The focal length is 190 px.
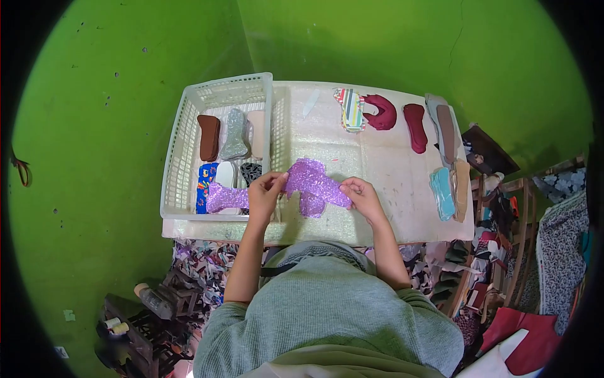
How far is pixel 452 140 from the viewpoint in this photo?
0.599 m

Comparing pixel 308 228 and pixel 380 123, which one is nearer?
pixel 308 228

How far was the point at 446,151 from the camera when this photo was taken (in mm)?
603

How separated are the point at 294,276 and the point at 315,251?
0.167m

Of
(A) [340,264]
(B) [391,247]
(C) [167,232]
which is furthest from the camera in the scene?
(C) [167,232]

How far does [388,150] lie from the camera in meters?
0.617

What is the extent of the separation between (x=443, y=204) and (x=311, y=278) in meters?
0.554

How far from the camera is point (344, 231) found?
557 mm

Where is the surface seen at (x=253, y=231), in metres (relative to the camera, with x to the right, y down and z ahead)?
(-0.101, 0.084, 0.349)

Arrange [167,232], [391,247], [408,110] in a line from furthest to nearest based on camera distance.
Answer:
[408,110], [167,232], [391,247]

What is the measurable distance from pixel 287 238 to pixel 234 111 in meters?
0.439

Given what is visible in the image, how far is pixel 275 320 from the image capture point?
195 millimetres

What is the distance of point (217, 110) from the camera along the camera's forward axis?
2.062 feet

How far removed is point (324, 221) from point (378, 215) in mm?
205

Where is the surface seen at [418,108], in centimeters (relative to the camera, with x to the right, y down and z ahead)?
(43.2, -30.2, 61.5)

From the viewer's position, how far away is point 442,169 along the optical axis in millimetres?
569

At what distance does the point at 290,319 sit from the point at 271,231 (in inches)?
14.46

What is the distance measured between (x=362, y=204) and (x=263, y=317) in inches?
11.50

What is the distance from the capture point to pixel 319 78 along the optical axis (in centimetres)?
113.6

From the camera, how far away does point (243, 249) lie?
0.349m

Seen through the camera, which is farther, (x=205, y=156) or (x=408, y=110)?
(x=408, y=110)

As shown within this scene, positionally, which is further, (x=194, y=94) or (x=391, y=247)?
(x=194, y=94)

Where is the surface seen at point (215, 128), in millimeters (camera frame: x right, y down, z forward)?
(-301, -192, 565)
